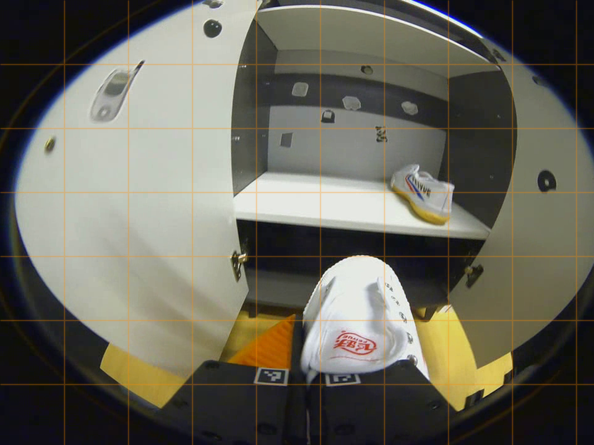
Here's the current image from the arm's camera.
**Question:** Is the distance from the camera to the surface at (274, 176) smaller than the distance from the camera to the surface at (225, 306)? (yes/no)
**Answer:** no

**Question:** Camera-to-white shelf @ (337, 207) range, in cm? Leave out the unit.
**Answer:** 32.1

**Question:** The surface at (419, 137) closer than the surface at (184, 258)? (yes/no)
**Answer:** no

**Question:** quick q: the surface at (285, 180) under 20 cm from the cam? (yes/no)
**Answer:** no

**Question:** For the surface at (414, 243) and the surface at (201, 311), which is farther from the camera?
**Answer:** surface at (414, 243)

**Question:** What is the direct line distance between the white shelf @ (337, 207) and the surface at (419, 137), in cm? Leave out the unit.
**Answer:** 36.7

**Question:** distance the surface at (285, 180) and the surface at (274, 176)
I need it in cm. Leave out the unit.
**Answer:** 5.2

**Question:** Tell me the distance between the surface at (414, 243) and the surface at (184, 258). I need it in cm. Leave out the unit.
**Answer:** 59.3

